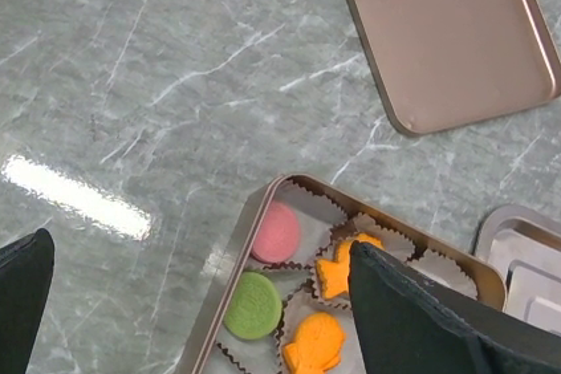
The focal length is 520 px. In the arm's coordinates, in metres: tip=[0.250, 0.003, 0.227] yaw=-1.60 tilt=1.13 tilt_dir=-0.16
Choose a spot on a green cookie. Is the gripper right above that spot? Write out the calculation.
Green cookie: at (255, 309)
Where the gripper would land: (130, 283)
Gap right in the image ≈ 0.080 m
Gap up in the image ≈ -0.017 m
Image right, in the arm's axes = (cos(yaw), sin(yaw)) = (cos(-1.60), sin(-1.60)) = (-0.029, -1.000)
Image up, in the arm's axes = (-sin(yaw), cos(yaw)) = (1.000, -0.029)
Move = gap right × image right + gap up × image up = 0.080 × (-0.029, -1.000) + (-0.017) × (1.000, -0.029) = (-0.019, -0.080) m
New position = tip + move = (0.250, 0.003) + (-0.019, -0.080) = (0.231, -0.077) m
Distance to move = √((-0.019)² + (-0.080)²) = 0.082 m
Lined up (within 0.02 m)? 0.082 ≥ 0.02, so no
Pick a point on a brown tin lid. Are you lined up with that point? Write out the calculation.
Brown tin lid: at (458, 45)
Where the gripper would land: (130, 283)
Gap right in the image ≈ 0.275 m
Gap up in the image ≈ 0.211 m
Image right, in the arm's axes = (cos(yaw), sin(yaw)) = (cos(-1.60), sin(-1.60)) = (-0.029, -1.000)
Image up, in the arm's axes = (-sin(yaw), cos(yaw)) = (1.000, -0.029)
Move = gap right × image right + gap up × image up = 0.275 × (-0.029, -1.000) + 0.211 × (1.000, -0.029) = (0.203, -0.281) m
New position = tip + move = (0.250, 0.003) + (0.203, -0.281) = (0.453, -0.278) m
Distance to move = √(0.203² + (-0.281)²) = 0.347 m
Lined up (within 0.02 m)? 0.347 ≥ 0.02, so no
